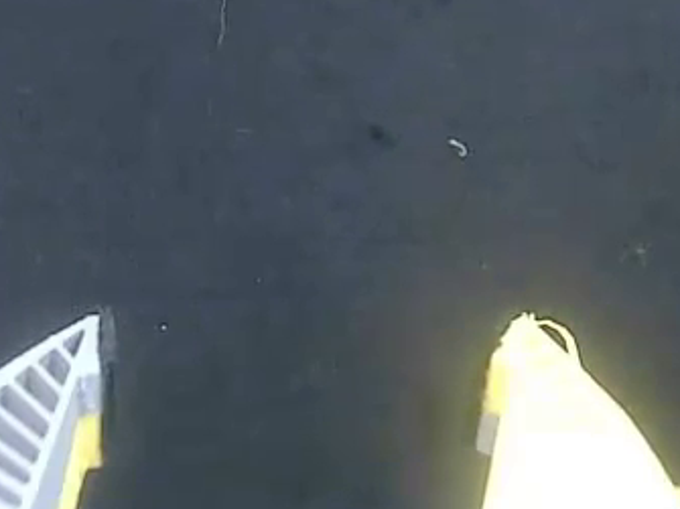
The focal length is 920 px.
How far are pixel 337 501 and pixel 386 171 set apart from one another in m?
0.117

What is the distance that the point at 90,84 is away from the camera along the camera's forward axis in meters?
0.318

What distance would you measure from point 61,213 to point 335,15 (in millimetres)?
129

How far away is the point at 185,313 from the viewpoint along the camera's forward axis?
1.020ft

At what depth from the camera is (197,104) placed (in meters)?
0.327

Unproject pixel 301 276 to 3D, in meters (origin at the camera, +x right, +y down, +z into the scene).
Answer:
(-0.013, 0.008, 0.325)

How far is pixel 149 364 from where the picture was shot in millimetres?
304

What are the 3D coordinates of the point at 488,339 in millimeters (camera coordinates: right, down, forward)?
(51, 30, 339)

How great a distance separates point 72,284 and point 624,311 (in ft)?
0.651

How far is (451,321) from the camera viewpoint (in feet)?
1.103

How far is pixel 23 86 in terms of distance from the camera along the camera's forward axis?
12.26 inches

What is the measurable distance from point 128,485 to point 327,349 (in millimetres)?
80

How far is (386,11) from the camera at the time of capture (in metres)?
0.356

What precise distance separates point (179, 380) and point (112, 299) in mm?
35

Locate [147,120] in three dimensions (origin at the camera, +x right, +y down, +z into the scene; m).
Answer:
(-0.068, -0.048, 0.321)

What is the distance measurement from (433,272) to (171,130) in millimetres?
106

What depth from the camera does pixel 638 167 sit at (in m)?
0.370

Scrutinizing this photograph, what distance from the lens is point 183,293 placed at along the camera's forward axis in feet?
1.024
